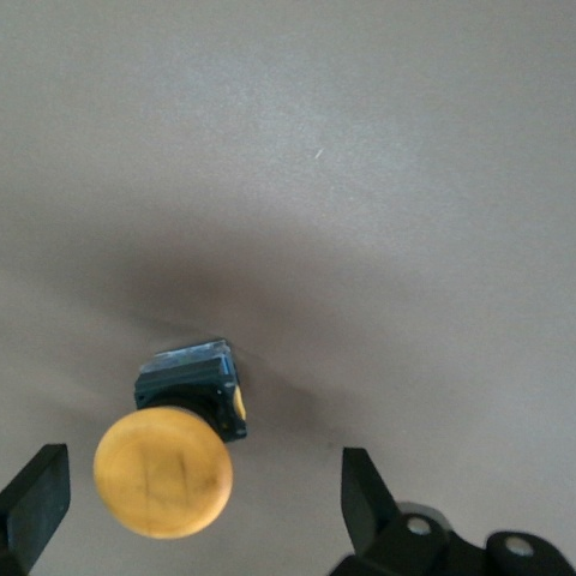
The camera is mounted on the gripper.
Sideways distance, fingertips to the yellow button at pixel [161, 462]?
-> Left 0.011 m.
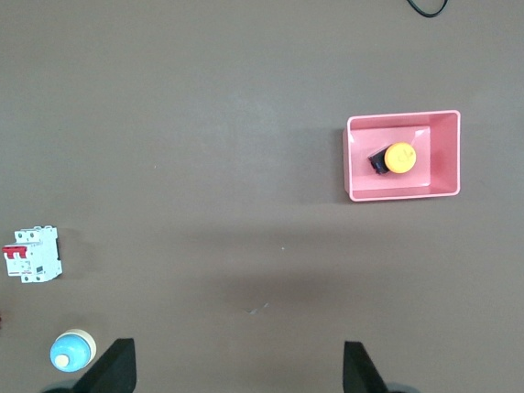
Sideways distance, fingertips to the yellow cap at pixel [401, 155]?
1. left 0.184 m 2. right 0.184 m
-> 2
